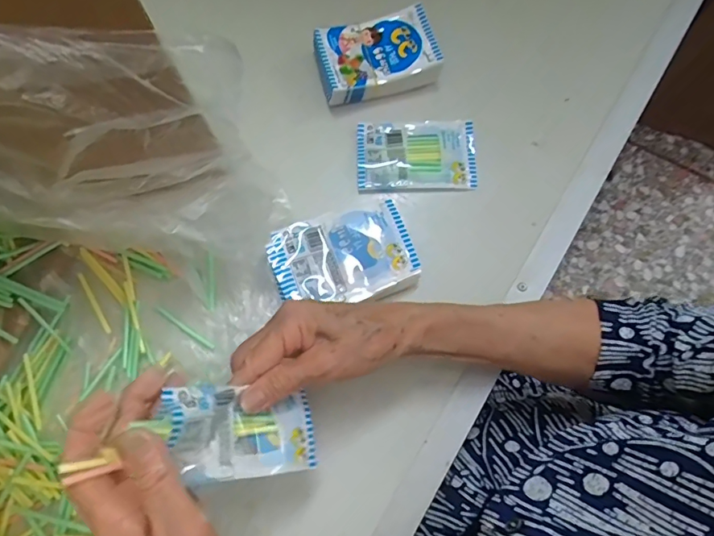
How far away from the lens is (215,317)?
38.8 centimetres

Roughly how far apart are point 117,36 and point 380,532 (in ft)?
1.183

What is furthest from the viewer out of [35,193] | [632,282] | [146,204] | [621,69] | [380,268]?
[632,282]

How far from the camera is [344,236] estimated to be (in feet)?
1.268

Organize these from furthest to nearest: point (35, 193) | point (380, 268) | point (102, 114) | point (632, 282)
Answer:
point (632, 282) > point (380, 268) > point (35, 193) > point (102, 114)

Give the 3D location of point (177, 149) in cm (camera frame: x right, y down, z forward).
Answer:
(-12.1, -7.9, 31.9)

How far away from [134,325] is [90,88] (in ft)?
0.664

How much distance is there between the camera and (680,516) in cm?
23.8

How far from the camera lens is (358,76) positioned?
17.01 inches

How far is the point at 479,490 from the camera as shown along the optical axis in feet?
1.231

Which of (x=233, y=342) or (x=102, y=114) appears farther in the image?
(x=233, y=342)

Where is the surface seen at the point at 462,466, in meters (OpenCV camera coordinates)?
(0.088, 0.166, 0.402)

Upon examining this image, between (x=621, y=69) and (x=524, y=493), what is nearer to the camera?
(x=524, y=493)

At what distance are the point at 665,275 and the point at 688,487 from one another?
0.990 m

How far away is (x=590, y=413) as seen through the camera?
419mm

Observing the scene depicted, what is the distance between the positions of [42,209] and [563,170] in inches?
15.73

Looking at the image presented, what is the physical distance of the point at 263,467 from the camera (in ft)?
0.921

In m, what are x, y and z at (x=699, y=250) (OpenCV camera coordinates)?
(0.770, -0.039, 1.101)

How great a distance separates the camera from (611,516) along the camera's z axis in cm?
26.3

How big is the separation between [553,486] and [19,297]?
41.3 centimetres

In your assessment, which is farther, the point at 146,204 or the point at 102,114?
the point at 146,204

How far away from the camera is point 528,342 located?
328 millimetres

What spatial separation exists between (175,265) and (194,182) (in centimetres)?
7.8
